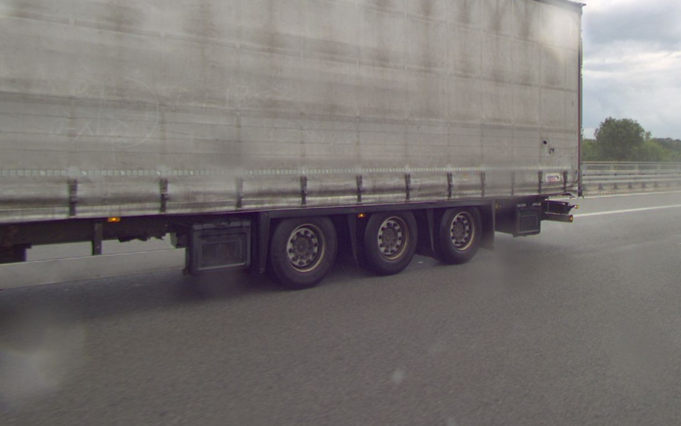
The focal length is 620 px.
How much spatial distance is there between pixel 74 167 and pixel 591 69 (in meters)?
8.34

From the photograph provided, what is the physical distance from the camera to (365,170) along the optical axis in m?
7.36

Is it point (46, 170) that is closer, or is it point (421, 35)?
point (46, 170)

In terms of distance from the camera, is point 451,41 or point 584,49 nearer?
point 451,41

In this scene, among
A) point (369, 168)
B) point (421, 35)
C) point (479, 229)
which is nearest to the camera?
point (369, 168)

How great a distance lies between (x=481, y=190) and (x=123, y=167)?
4.91 meters

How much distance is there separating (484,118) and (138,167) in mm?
4907

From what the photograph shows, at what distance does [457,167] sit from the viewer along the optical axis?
824cm

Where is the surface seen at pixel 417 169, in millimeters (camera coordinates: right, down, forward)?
(1002, -540, 7877)

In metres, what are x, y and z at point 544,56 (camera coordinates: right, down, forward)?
(3.22, -2.35, 9.40)

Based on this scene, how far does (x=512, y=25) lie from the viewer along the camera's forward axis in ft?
29.2

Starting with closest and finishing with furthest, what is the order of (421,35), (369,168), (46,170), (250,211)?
(46,170) < (250,211) < (369,168) < (421,35)

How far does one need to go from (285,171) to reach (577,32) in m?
6.16

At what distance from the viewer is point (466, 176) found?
833 centimetres

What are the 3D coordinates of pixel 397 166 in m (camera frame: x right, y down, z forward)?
(0.72, -0.56, 7.60)

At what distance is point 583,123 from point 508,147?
2.04 meters

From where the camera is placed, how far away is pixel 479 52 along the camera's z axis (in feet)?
27.7

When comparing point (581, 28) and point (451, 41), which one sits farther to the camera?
point (581, 28)

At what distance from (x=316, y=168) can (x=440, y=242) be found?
7.71ft

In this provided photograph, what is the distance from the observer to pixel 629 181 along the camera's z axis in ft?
97.6

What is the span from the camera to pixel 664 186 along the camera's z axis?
28.1 metres

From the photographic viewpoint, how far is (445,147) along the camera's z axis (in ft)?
26.4

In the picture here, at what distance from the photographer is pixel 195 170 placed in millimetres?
6005
